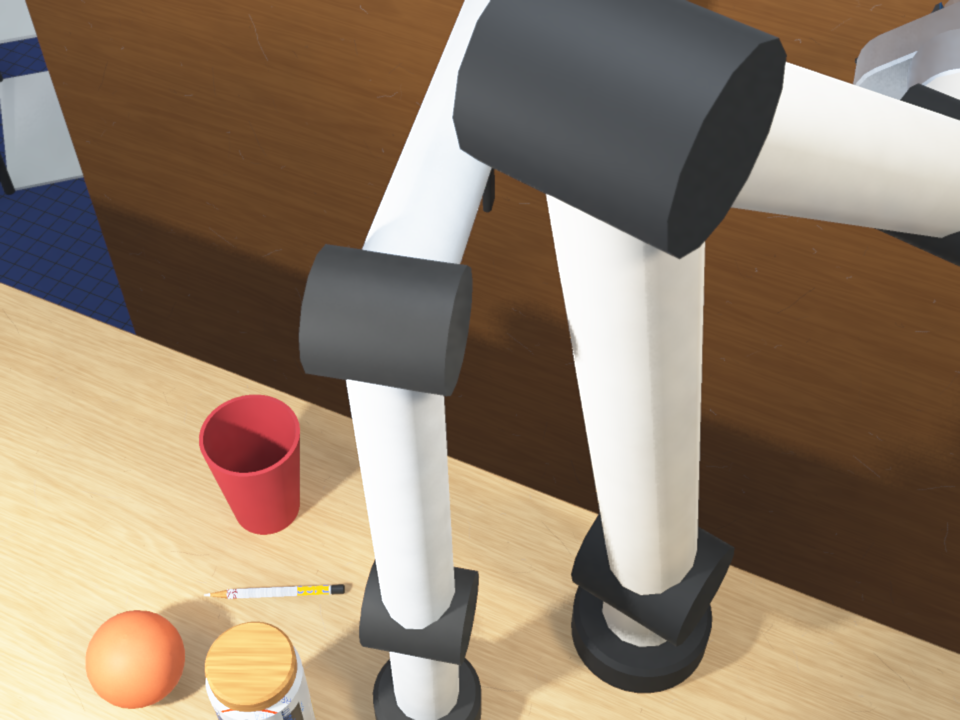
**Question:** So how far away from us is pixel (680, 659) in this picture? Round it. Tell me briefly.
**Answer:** Looks like 87cm.

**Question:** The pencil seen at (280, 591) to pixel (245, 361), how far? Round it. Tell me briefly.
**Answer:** Around 78cm.

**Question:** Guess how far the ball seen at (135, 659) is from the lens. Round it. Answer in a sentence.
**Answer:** I'd estimate 84cm.

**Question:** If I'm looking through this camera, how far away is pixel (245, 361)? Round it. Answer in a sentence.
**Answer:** I'd estimate 168cm.

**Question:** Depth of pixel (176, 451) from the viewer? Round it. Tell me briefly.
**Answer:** About 102cm from the camera.

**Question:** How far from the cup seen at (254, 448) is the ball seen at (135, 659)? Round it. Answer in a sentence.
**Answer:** I'd say 19cm.

